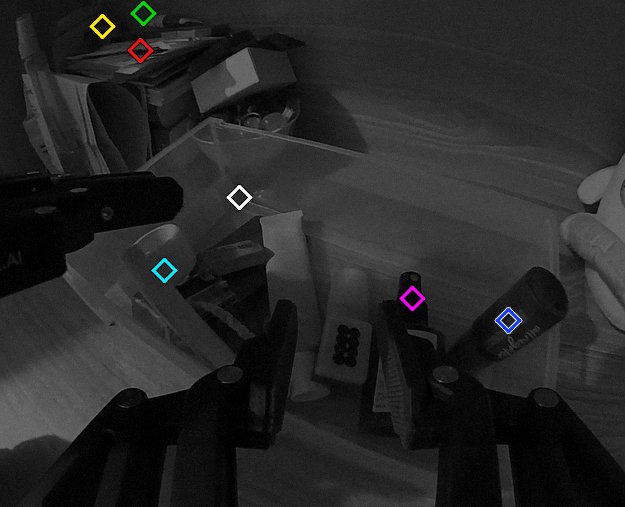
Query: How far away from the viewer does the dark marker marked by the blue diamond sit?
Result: 12.0 cm.
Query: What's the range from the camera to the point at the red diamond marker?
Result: 23.3 cm.
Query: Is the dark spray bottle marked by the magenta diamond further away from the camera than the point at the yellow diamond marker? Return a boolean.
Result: False
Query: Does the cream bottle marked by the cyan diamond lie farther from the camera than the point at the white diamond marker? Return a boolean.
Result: False
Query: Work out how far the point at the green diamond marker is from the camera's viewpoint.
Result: 30.6 cm.
